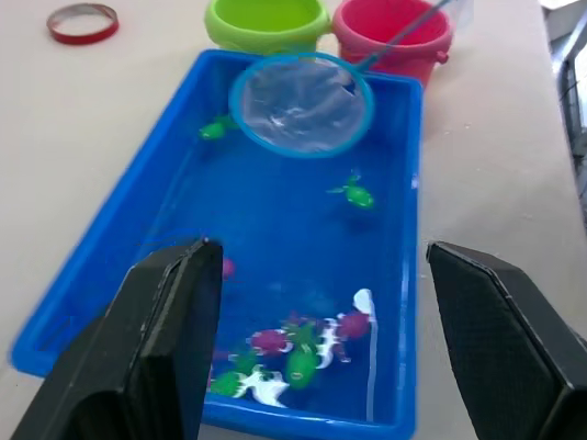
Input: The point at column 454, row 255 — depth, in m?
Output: 0.083m
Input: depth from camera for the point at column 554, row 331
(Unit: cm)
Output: 6.0cm
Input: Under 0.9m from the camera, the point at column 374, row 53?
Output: yes
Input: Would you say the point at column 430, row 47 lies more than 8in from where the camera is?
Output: yes
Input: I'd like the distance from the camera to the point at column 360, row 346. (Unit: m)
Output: 0.265m
